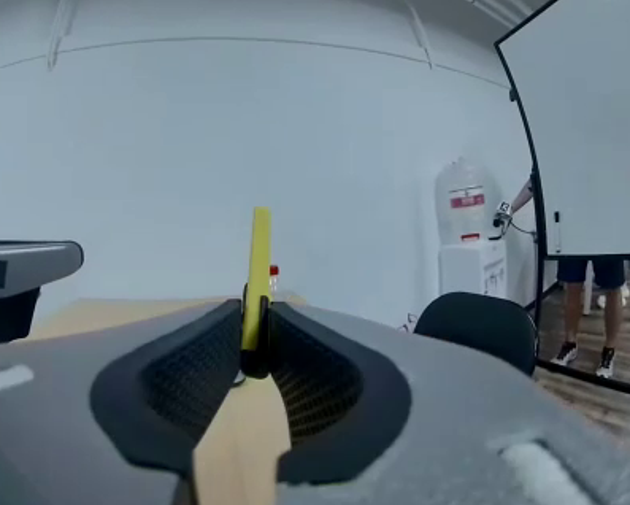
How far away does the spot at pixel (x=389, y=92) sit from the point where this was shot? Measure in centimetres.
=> 121.9 centimetres
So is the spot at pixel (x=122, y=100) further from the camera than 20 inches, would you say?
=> Yep
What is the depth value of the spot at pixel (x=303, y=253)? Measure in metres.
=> 1.126 metres
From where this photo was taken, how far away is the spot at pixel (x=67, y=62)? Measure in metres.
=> 0.552 metres
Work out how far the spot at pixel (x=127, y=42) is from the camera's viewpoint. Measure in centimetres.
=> 66.3 centimetres
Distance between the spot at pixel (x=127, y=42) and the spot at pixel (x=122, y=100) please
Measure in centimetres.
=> 37.6 centimetres
